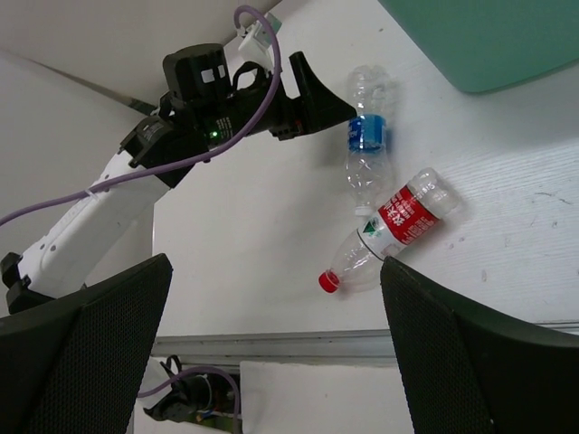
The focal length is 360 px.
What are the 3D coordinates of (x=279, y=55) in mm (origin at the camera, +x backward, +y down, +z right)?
(-438, -208, -13)

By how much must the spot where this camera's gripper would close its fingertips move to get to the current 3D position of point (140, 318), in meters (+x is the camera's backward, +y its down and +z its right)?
(0.028, 0.017, -0.045)

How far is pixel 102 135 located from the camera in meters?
0.98

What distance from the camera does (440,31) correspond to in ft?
1.13

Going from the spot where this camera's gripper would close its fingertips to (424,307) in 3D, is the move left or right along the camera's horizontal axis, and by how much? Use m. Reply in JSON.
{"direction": "right", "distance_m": 0.044}

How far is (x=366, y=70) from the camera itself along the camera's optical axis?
0.54m

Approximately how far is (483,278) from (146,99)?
1030mm

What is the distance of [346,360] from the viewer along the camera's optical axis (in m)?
0.54

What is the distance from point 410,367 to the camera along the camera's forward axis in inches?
4.42

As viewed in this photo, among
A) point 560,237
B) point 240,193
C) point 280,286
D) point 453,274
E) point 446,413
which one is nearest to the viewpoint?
point 446,413

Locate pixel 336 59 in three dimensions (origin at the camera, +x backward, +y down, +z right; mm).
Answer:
(-638, -295, 85)

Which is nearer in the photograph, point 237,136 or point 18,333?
point 18,333

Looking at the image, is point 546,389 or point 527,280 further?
point 527,280

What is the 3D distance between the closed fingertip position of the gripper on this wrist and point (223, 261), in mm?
626

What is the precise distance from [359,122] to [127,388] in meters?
0.48

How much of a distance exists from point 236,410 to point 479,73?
656mm

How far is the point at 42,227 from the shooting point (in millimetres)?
830

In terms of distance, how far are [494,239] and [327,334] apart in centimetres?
28.2

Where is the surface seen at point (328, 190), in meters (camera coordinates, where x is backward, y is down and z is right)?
(-0.603, -0.055, 0.066)

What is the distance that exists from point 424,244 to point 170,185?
344mm

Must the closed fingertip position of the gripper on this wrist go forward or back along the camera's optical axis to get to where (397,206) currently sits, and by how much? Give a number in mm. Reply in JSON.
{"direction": "forward", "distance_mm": 303}

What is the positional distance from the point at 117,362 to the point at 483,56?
1.458ft

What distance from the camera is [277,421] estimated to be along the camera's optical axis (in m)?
0.59

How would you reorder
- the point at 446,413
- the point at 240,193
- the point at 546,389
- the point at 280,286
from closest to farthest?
1. the point at 546,389
2. the point at 446,413
3. the point at 280,286
4. the point at 240,193

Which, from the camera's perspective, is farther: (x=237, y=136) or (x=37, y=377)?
(x=237, y=136)

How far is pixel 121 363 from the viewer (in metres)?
0.11

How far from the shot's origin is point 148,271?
128 millimetres
